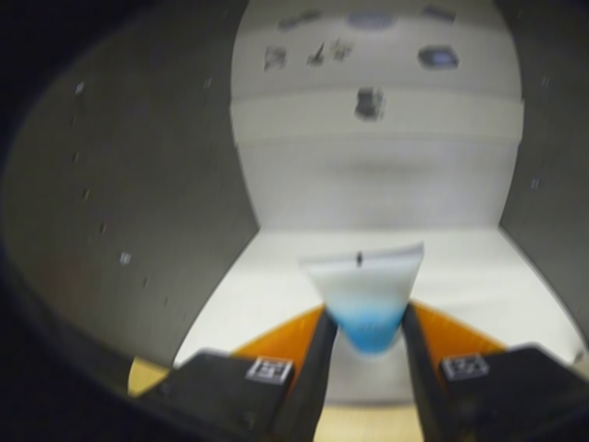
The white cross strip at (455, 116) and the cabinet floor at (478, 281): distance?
About 219 millimeters.
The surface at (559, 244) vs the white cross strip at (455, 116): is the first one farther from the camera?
No.
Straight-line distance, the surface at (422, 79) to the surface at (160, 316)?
About 388 millimeters.
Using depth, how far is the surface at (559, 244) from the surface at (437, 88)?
About 242 millimeters.
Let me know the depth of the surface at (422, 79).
About 224 millimeters.
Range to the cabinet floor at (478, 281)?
About 201 millimeters.
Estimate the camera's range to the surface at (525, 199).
About 211 millimeters.
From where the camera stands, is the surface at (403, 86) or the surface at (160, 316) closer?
The surface at (160, 316).
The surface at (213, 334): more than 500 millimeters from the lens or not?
No.
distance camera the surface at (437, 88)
About 223 millimeters.
